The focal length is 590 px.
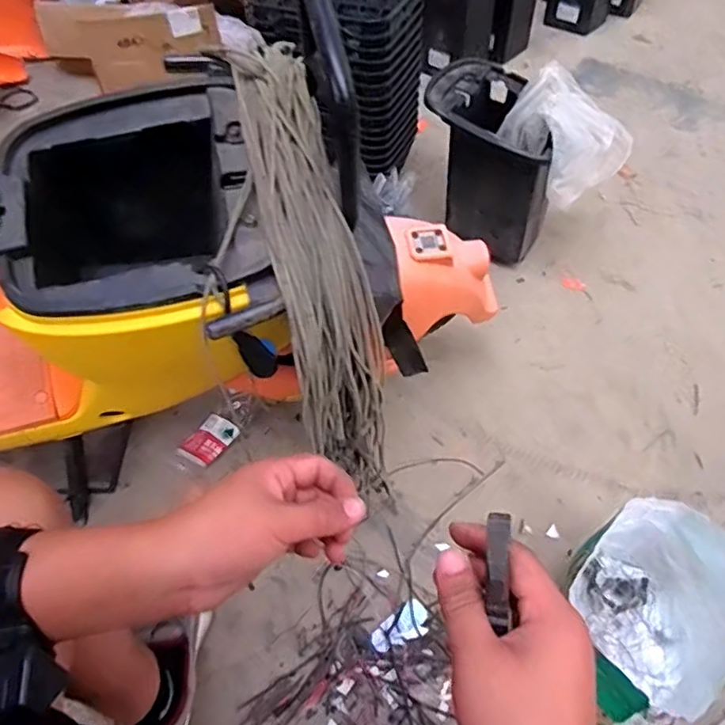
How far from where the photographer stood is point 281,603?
0.898 meters

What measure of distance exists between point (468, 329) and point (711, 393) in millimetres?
476

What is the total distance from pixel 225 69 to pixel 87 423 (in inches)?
21.20

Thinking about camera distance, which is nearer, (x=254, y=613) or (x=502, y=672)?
(x=502, y=672)

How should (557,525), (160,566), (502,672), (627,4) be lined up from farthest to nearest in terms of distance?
(627,4) > (557,525) > (160,566) > (502,672)

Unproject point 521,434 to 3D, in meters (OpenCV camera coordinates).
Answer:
(0.292, 0.133, 1.081)

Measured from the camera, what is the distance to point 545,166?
113.3 centimetres

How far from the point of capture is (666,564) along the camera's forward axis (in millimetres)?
867

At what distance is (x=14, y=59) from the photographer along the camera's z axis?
1.909m

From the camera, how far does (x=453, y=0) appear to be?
176.1 centimetres

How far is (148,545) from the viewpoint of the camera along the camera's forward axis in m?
0.337

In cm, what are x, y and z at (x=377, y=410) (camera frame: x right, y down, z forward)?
(1.8, 5.8, 71.5)

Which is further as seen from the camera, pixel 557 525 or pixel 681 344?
pixel 681 344

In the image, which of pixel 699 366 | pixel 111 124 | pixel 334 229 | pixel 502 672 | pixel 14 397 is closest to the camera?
pixel 502 672

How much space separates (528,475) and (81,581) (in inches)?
32.93

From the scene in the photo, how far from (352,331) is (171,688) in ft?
1.710

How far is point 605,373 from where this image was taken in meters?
1.154

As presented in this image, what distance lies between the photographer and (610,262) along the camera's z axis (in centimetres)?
137.3

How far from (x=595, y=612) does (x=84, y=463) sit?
2.832 feet

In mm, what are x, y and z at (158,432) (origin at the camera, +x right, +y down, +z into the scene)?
(-376, 129, 1082)

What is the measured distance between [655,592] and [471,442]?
0.368 meters

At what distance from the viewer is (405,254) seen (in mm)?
831

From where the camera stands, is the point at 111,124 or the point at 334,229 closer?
the point at 334,229
